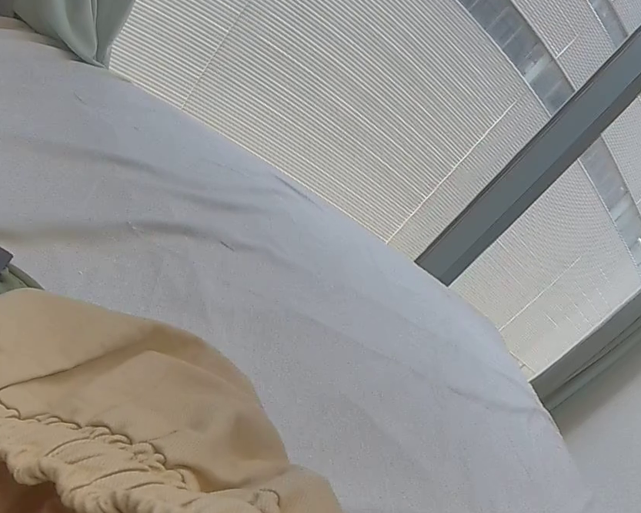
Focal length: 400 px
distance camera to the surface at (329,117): 124.6 centimetres
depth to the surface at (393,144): 133.4 centimetres
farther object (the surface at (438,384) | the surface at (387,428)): the surface at (438,384)
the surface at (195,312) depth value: 39.3 centimetres
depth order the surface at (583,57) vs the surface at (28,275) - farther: the surface at (583,57)
